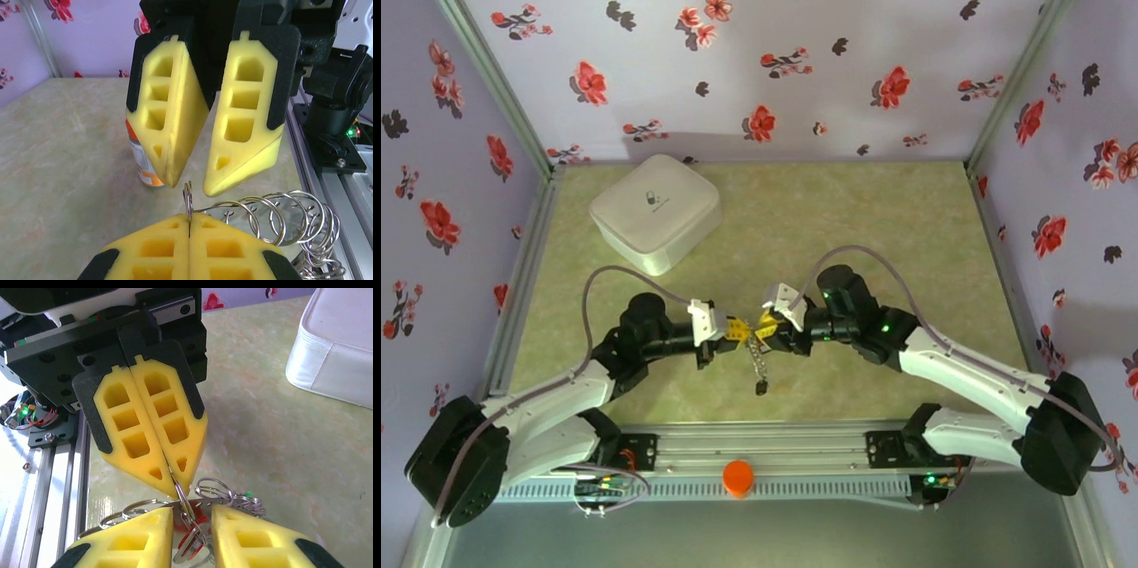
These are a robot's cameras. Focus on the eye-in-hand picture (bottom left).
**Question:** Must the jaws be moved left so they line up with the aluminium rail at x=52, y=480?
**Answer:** yes

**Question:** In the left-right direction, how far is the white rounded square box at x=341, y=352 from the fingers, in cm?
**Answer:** 21.1 centimetres right

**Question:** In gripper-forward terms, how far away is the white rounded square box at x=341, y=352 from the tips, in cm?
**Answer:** about 25.9 centimetres

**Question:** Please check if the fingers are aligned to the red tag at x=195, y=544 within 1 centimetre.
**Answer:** no

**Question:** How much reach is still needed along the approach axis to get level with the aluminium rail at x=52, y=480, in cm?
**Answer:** about 18.2 centimetres

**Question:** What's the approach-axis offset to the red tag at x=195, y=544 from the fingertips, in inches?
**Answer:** about 0.5 inches

